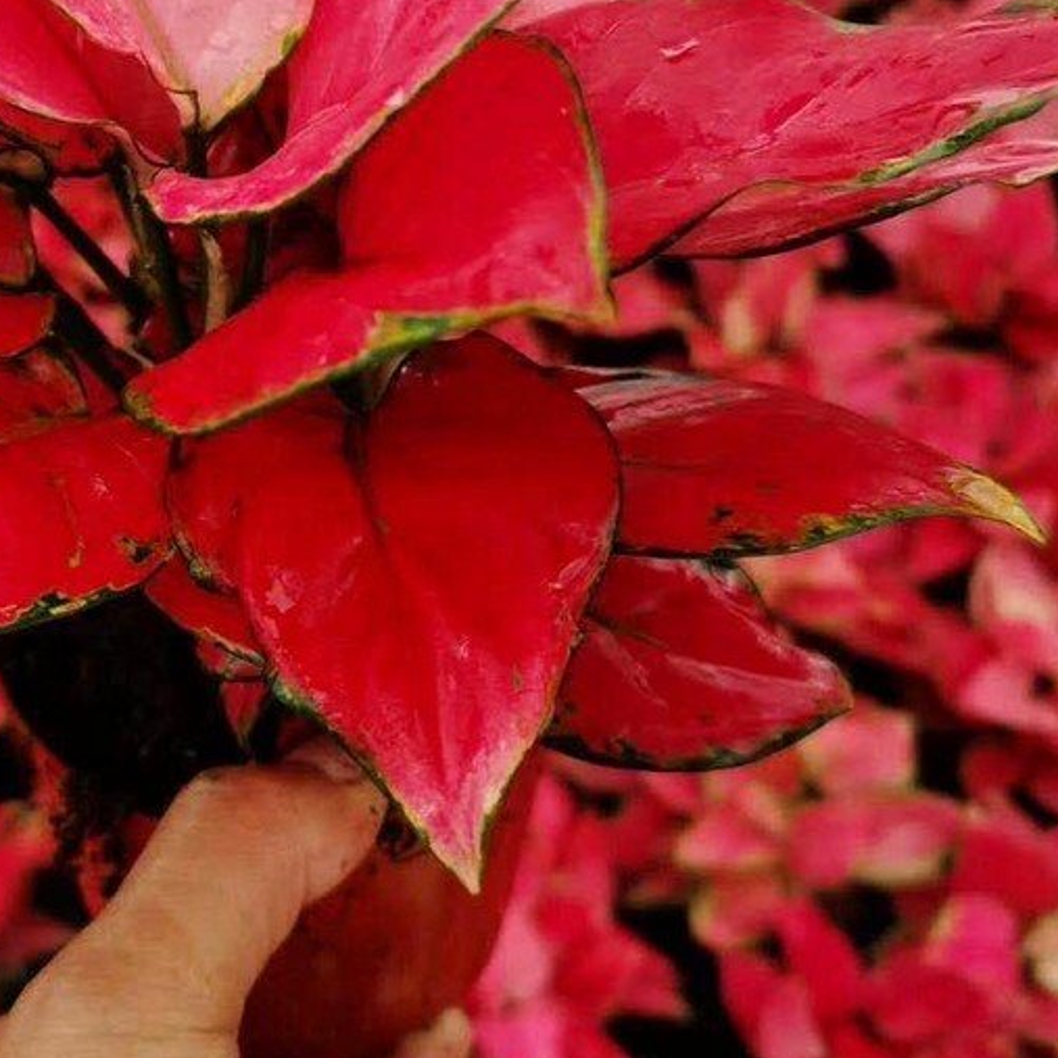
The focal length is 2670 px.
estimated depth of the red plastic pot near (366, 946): 66.1 cm.
